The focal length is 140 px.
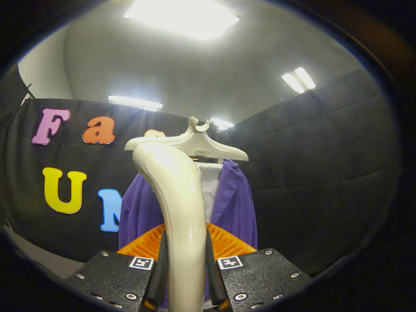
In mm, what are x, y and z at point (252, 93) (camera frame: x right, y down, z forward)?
(938, -1426, 2521)

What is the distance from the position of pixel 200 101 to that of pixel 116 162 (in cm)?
246.4

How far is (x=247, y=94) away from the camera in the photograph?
253.9 cm

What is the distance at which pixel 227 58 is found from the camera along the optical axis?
1644 mm

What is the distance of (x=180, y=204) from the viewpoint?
0.103m

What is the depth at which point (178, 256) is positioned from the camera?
3.10 inches

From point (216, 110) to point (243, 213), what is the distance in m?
3.083

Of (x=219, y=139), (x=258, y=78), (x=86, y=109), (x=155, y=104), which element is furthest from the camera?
(x=155, y=104)

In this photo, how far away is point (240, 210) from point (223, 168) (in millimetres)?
142

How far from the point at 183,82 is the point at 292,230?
103.85 inches

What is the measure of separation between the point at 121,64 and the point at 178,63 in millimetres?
873

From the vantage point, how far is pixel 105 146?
2.302ft

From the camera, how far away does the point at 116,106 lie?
0.841 m

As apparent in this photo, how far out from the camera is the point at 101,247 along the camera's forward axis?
0.443 metres

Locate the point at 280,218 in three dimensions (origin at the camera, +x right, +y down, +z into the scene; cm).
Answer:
(42.3, 38.7, 65.5)

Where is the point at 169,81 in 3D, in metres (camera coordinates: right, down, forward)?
(-0.594, -1.492, 2.070)

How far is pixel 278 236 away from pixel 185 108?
3042 mm

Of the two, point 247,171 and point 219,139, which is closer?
point 247,171

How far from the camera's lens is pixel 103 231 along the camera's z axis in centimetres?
50.1

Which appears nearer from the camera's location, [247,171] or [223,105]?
[247,171]

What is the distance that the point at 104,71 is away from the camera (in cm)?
140.2

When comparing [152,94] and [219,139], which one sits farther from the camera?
[152,94]

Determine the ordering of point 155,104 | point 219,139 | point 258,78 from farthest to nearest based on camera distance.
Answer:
1. point 155,104
2. point 258,78
3. point 219,139
